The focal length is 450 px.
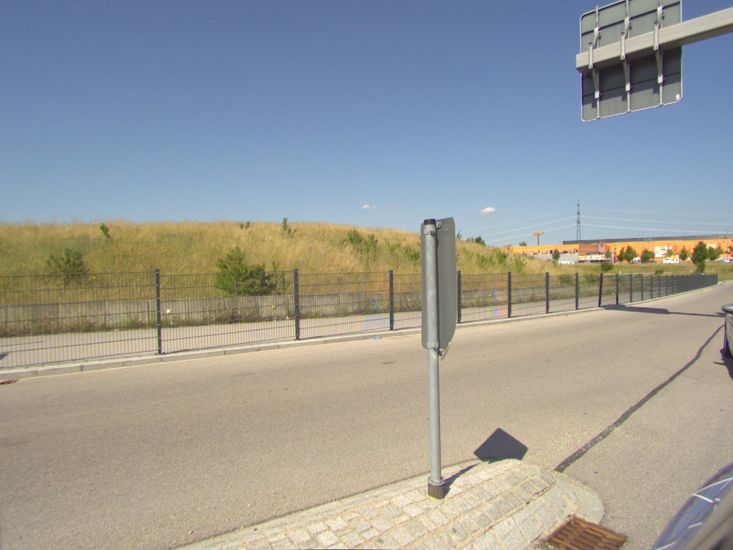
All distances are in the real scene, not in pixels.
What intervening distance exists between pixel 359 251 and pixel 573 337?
622 inches

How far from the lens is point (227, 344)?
8487 millimetres

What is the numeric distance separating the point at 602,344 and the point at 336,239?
2087 centimetres

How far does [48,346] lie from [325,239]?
20.1 metres

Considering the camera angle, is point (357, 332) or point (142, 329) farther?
point (142, 329)

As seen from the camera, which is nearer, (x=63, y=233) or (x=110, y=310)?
(x=110, y=310)

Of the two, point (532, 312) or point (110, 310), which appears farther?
point (532, 312)

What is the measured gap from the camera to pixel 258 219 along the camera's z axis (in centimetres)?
3549

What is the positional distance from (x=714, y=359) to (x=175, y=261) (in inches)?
668

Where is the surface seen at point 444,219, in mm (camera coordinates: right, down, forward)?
(434, -301, 2581)

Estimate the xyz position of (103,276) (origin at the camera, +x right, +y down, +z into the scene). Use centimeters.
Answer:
(-918, 4, 1538)

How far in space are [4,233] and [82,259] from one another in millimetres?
7996

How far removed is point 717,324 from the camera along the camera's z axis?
45.5 feet

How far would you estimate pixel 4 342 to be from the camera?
29.4ft

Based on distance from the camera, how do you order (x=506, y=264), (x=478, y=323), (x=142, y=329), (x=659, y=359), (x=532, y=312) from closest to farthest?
(x=659, y=359), (x=142, y=329), (x=478, y=323), (x=532, y=312), (x=506, y=264)

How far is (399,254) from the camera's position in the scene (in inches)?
1152

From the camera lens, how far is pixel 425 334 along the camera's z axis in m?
10.2

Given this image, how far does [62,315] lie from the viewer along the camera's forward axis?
10588mm

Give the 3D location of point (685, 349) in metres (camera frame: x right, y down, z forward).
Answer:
(6.12, 1.37, 9.12)

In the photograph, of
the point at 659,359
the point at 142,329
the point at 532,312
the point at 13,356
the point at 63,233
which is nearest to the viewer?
the point at 13,356

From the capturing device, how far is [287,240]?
25662 mm

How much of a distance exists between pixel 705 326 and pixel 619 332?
13.2 ft

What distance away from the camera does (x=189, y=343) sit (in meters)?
8.71
